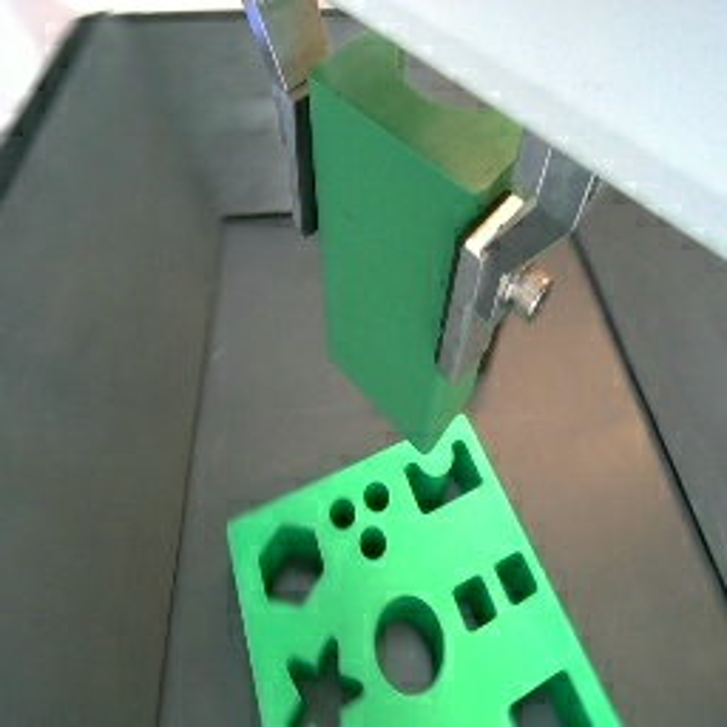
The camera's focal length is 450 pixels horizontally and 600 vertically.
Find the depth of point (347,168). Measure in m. 0.146 m.
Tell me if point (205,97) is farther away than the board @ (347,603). Yes.
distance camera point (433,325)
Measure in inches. 6.4 in.
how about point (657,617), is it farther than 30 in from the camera No.
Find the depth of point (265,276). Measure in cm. 57.9 cm.
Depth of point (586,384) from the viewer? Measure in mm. 507 mm.
